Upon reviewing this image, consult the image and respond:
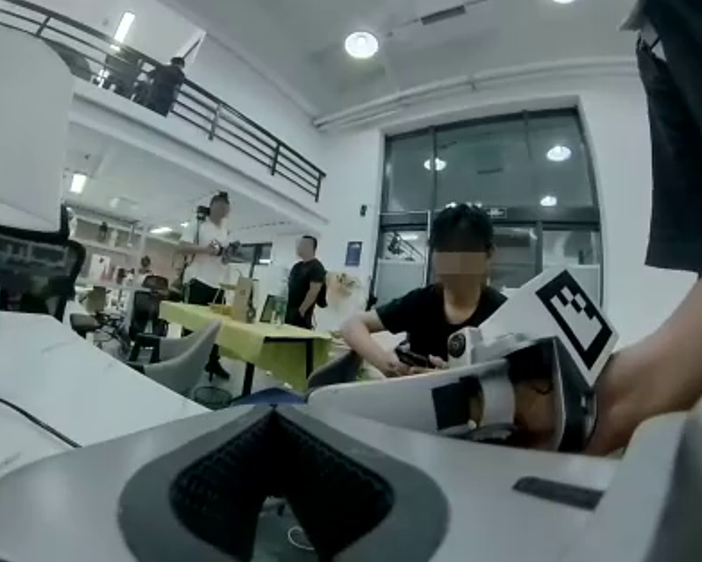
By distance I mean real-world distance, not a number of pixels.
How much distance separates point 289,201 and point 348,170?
4.825 feet

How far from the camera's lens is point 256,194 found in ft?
12.572

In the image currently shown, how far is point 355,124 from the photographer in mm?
5032

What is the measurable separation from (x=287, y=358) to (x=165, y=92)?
372.7cm

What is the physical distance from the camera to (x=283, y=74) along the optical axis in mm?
4088

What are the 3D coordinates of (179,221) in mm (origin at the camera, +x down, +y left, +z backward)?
(-1092, 2973, -4081)

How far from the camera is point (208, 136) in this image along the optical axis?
3.168m

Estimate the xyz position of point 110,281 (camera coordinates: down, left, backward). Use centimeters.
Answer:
(2.3, 262.4, -223.1)

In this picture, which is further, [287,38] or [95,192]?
[287,38]

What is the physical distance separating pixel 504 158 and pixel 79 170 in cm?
667.4

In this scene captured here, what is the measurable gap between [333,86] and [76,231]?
5.181 m

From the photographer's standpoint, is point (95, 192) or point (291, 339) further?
point (95, 192)

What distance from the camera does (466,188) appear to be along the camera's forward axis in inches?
174.68

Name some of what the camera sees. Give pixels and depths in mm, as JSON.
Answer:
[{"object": "yellow-green desk", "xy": [251, 332], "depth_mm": 1229}]

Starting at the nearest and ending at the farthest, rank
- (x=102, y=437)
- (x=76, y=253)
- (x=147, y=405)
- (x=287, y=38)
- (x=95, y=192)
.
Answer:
1. (x=102, y=437)
2. (x=147, y=405)
3. (x=76, y=253)
4. (x=95, y=192)
5. (x=287, y=38)

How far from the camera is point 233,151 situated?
3527 mm

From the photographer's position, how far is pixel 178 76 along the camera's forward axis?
2636 millimetres

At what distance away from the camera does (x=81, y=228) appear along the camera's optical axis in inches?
78.41
